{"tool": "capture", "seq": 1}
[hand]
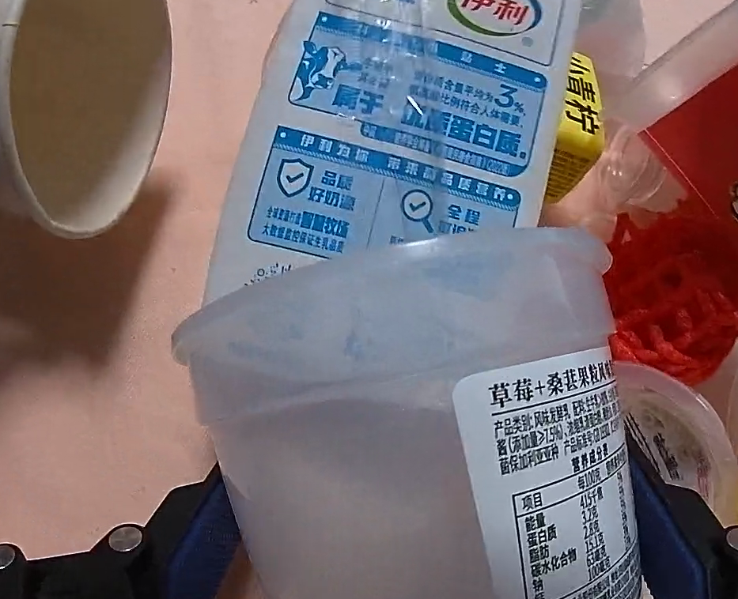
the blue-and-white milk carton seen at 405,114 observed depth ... 0.076 m
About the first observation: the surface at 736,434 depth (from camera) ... 0.138 m
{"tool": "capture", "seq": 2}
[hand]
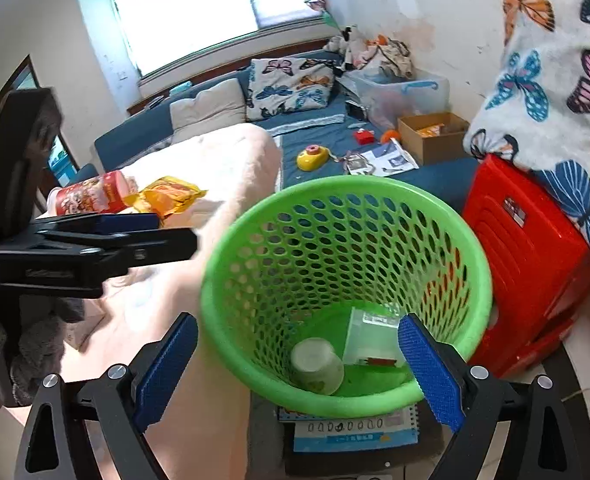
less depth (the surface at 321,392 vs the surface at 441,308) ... The surface at 441,308
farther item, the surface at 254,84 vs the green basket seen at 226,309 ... The surface at 254,84
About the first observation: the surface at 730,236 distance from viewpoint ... 0.107 m
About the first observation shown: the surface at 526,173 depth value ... 0.078 m
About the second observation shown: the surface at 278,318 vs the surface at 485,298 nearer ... The surface at 485,298
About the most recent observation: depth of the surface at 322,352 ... 0.326 m
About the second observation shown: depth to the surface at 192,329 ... 0.101 m
